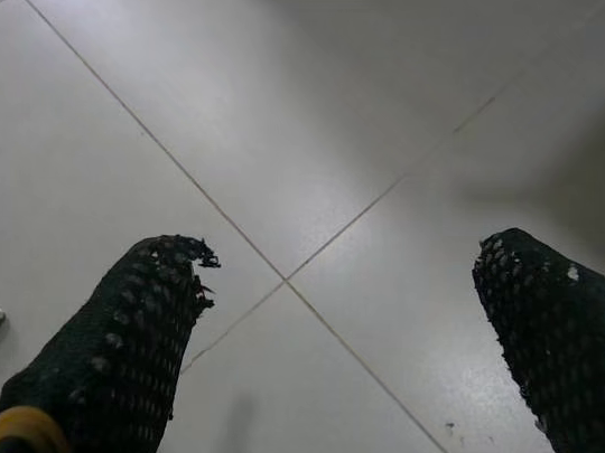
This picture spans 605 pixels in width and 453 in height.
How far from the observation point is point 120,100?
0.55 meters

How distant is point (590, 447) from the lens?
6.6cm

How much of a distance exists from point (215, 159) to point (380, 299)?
23.2cm

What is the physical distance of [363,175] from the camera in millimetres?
479

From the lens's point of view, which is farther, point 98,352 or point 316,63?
point 316,63

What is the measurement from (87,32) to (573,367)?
68.1 cm

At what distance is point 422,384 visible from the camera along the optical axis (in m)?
0.40

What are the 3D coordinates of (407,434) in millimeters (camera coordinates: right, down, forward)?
(87, 173, 383)

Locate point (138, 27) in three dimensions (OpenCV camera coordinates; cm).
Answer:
(-21.4, -26.1, 59.5)

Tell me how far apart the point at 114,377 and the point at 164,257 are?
2.6 cm

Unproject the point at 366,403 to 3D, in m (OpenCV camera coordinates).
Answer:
(0.055, 0.151, 0.393)

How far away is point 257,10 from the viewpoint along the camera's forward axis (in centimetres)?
58.0

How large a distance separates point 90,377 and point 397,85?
0.51m

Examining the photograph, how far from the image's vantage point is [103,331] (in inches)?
2.59

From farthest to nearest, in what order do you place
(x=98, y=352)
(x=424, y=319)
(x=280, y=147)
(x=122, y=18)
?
(x=122, y=18), (x=280, y=147), (x=424, y=319), (x=98, y=352)

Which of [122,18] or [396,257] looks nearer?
[396,257]

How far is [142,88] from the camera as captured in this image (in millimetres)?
552

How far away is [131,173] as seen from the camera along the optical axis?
0.50m

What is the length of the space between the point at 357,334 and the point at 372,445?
9.0 cm

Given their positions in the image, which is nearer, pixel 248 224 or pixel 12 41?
pixel 248 224

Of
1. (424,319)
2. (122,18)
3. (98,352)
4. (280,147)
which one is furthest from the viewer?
(122,18)

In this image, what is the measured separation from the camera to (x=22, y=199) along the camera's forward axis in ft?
1.64

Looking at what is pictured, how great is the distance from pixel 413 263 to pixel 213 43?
0.37 m
